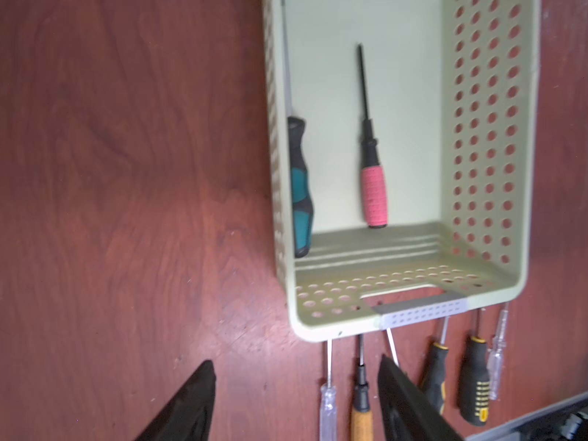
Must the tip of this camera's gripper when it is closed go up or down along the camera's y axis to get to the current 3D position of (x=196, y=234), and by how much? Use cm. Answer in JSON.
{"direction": "up", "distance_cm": 4.0}

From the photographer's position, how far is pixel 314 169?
0.763ft

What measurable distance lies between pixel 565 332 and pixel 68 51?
2.090ft

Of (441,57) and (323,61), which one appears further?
(441,57)

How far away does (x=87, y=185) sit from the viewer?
19.2cm

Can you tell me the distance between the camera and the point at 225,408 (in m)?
0.23

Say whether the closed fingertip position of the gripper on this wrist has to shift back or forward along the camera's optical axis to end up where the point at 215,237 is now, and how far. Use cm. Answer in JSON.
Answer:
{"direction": "forward", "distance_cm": 12.2}

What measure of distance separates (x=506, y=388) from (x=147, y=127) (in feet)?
1.65

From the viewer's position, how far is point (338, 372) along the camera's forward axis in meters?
0.26

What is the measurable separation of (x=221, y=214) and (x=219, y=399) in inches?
6.20

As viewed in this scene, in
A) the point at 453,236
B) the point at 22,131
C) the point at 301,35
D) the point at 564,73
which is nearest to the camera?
the point at 22,131

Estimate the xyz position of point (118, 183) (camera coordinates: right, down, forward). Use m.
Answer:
(-0.137, -0.027, 0.197)

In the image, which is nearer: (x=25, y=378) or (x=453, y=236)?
(x=25, y=378)

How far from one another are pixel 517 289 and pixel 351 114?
0.20 m

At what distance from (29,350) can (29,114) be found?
162 millimetres

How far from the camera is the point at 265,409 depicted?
0.24m

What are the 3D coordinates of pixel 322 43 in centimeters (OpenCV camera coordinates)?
(2.7, -15.3, 22.9)

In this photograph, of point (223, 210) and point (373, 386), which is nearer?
point (223, 210)

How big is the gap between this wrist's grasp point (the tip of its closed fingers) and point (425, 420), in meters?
0.04

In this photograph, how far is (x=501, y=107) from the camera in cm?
21.2

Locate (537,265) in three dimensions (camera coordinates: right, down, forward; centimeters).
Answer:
(32.9, 5.6, 32.3)

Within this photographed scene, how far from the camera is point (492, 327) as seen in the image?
30.8 centimetres

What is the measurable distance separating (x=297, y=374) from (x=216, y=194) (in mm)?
180

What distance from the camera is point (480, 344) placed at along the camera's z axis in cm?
28.4

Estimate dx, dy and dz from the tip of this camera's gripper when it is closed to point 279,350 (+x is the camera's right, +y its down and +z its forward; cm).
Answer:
(-1.7, 6.6, 14.2)

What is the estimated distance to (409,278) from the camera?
228mm

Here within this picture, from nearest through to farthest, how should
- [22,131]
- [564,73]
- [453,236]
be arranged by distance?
1. [22,131]
2. [453,236]
3. [564,73]
